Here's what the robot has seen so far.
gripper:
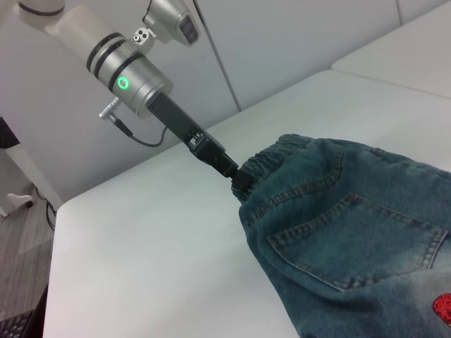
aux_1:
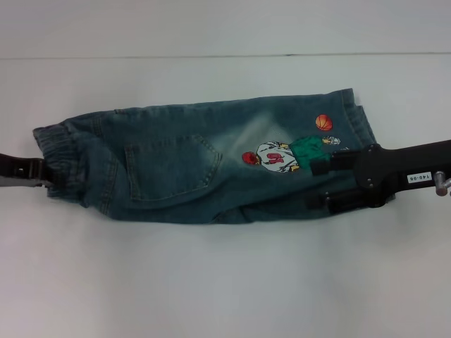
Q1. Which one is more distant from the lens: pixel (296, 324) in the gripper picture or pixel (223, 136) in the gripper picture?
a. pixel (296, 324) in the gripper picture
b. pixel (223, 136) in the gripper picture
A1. b.

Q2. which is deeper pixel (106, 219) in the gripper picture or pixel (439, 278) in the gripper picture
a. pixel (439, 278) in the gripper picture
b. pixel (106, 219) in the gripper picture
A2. b.

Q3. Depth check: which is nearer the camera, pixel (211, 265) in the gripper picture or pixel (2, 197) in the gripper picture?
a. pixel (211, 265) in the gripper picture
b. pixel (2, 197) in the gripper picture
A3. a.

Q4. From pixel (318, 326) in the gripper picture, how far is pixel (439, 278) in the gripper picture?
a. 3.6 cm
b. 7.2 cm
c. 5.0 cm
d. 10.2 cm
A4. d.

